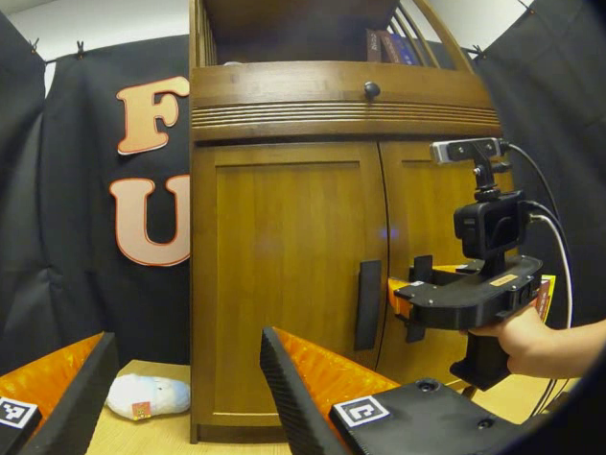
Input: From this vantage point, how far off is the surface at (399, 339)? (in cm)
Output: 46.2 centimetres
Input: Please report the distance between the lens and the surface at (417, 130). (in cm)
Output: 47.3 centimetres
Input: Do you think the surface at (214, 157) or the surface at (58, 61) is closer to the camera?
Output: The surface at (214, 157)
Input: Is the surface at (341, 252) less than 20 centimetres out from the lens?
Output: No
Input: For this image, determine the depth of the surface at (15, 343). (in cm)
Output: 57.3 centimetres
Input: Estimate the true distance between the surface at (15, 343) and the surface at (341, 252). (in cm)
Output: 97.5 centimetres
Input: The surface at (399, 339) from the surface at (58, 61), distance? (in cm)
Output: 155.9 centimetres
